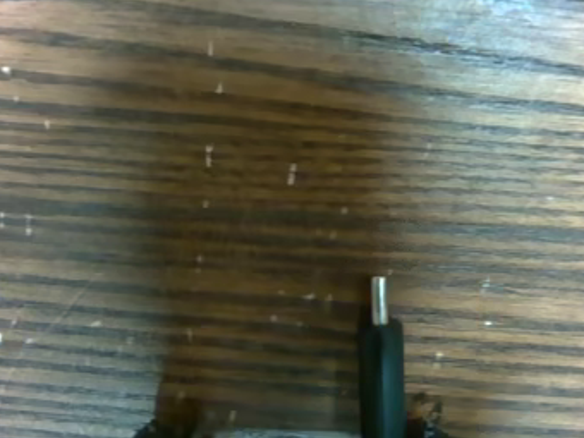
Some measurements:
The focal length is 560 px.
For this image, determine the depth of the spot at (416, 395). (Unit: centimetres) 9.5 cm or so.
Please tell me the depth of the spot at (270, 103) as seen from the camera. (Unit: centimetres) It's about 8.5 cm away.
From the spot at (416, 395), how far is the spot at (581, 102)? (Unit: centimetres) That's roughly 5.4 cm.
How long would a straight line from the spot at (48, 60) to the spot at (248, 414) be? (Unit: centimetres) 6.5 cm
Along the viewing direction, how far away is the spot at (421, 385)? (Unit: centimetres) That's 9.4 cm.
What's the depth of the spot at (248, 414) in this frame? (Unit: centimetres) 9.6 cm, roughly.
